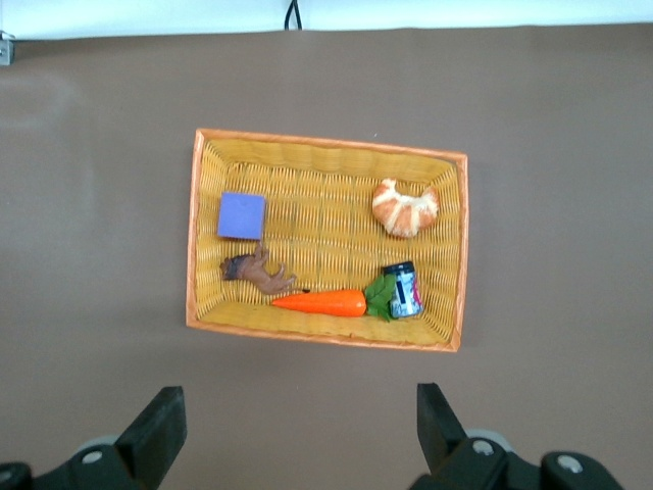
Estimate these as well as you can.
Input: distance from fingertips to the croissant at <404, 214>?
Output: roughly 0.443 m
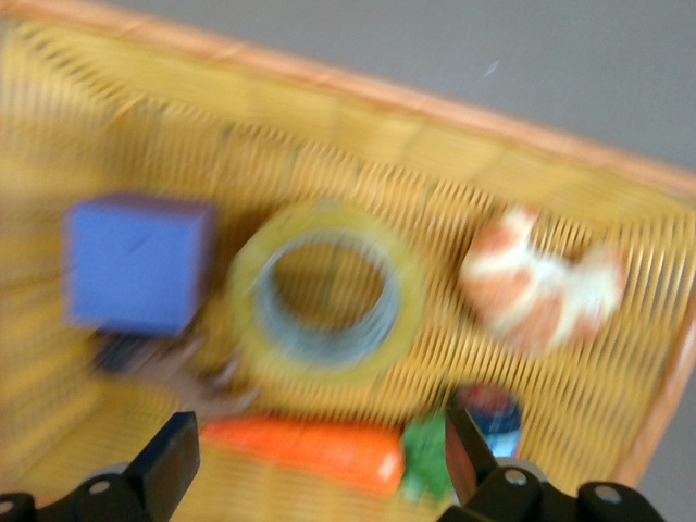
Input: distance from fingertips to the tape at <281, 345>?
Output: roughly 0.089 m
